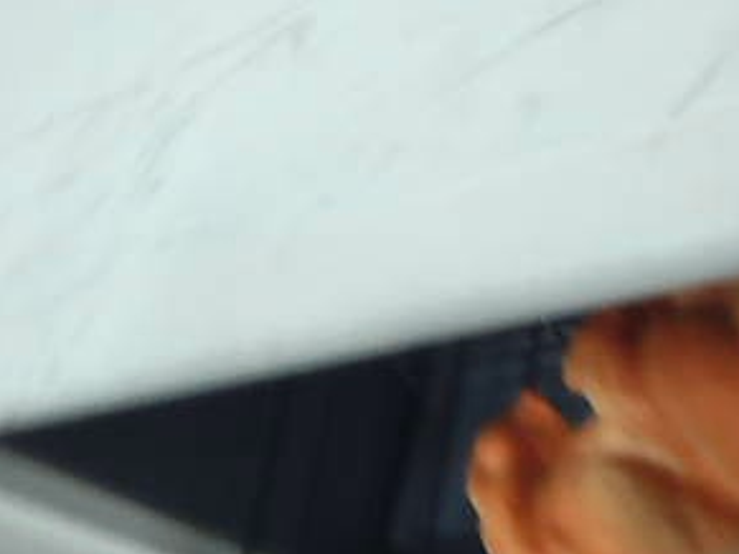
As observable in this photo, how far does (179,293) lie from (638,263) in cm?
6.4

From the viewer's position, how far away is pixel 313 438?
33.3cm

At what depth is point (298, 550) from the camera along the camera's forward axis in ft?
1.052

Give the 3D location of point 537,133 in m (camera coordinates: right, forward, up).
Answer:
(0.015, 0.104, 0.013)

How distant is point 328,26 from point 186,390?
47 millimetres

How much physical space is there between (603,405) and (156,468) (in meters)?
0.148

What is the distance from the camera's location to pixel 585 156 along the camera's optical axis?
0.322ft

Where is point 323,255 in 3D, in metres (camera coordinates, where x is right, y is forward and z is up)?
(-0.005, 0.120, 0.002)

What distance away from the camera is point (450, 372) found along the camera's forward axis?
0.371 metres

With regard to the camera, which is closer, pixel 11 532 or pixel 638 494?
pixel 638 494

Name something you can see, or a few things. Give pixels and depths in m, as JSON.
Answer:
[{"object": "pale oven roof", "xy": [476, 118], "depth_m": 0.112}]

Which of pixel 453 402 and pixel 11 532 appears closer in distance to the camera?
pixel 11 532

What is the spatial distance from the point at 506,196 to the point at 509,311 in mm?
10

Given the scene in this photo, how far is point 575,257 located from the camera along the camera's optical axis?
95mm

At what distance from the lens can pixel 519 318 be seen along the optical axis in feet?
0.332

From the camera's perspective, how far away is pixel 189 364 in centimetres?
13.1

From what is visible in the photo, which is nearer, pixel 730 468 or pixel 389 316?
pixel 389 316

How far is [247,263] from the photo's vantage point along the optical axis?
129 mm
